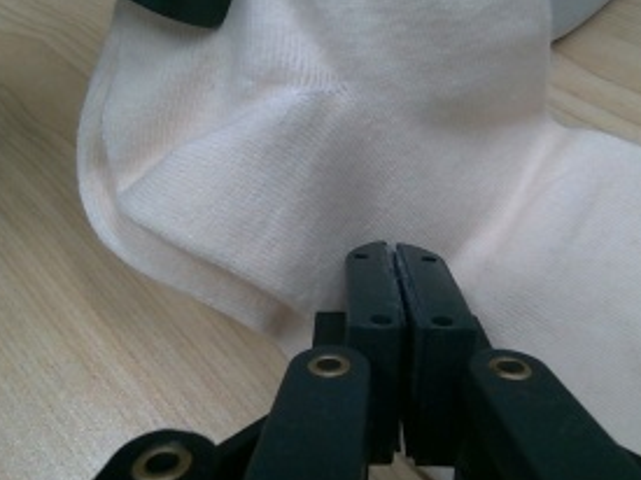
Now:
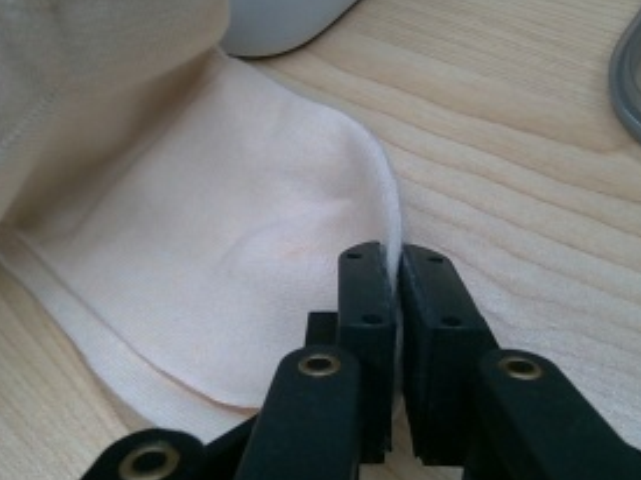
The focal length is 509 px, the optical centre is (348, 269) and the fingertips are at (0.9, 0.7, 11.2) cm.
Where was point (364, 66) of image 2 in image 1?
[624, 74]
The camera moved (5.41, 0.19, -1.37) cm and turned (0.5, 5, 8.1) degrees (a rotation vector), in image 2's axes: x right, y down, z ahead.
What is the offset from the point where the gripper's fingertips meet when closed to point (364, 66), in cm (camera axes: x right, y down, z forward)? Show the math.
Match in image 1: (624, 74)
Lens distortion: small
With the camera's turn undone = (624, 74) rotated by (-0.5, -5, -8.1) degrees = (540, 54)
Parallax in x = 540 - 364 = 176 px
Pixels from centre = 540 - 348 = 192 px
Depth = (focal length * move right - pixels from centre * move ahead) / parallax = (509 * 5.41 - 192 * (-1.37)) / 176 = (2753.69 - (-263.04)) / 176 = 3016.73 / 176 = 17.1 cm
Right of the camera = (x - centre x) * depth / focal length = (364 - 348) * 17.1 / 509 = 0.5 cm
Down from the camera = (y - centre y) * depth / focal length = (66 - 269) * 17.1 / 509 = -6.8 cm
Offset = (right, down, depth) - fingertips = (0.5, -6.8, 17.1) - (0.9, 0.7, 11.2) = (-0.4, -7.5, 5.9) cm
Would closing now pinch that exact spot? no
